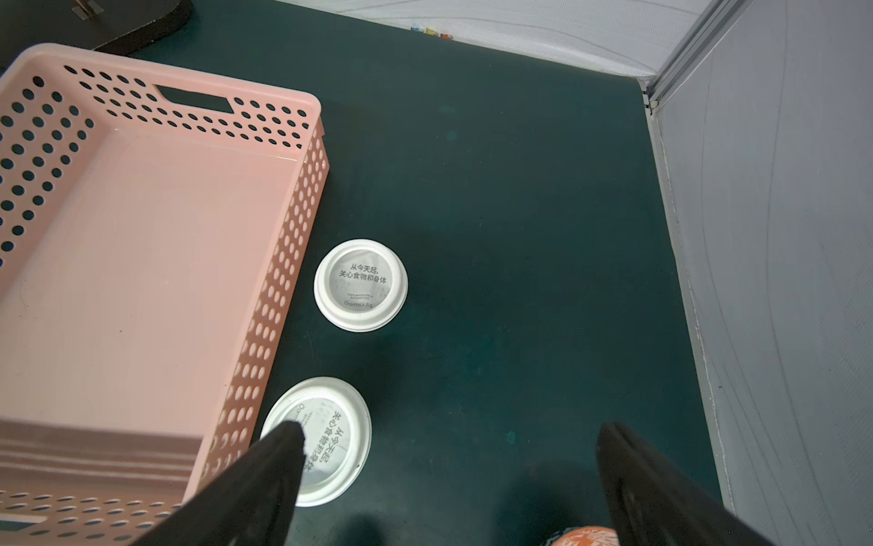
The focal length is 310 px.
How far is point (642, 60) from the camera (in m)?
0.481
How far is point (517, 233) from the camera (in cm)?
37.5
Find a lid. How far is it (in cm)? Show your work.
Pixel: (362, 283)
Endpoints: (333, 323), (387, 248)
Apparent size = √((387 − 333)² + (323 − 248)²) = 92 px
True size ≈ 7.1 cm
Depth = focal length × true size ÷ apparent size = 310 × 7.1 ÷ 92 = 23.9 cm
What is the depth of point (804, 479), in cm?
26.2
